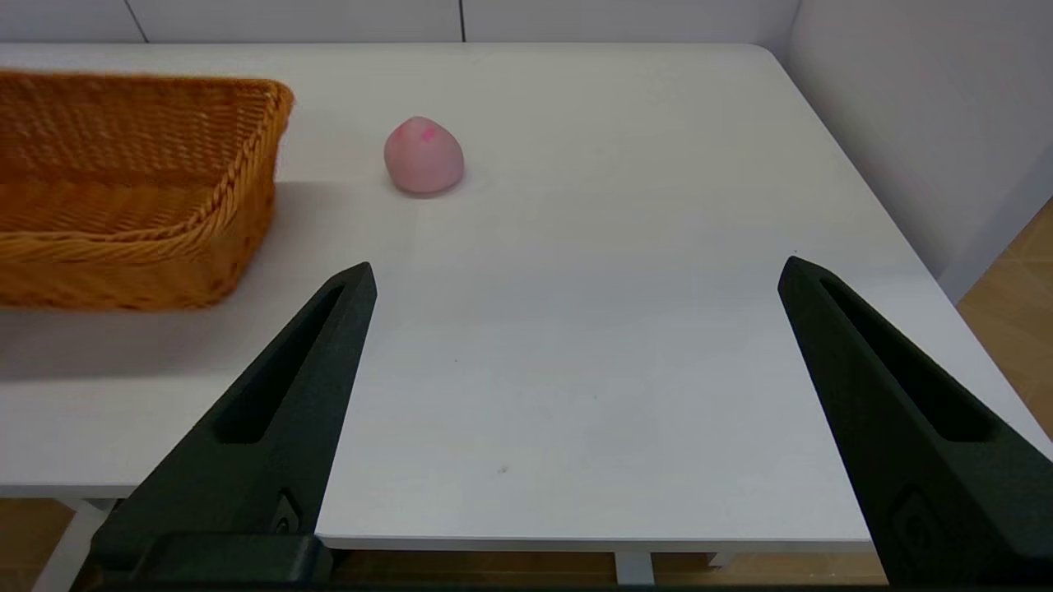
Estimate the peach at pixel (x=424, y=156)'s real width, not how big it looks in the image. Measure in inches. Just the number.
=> 2.4
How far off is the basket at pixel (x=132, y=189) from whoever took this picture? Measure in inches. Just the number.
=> 16.9
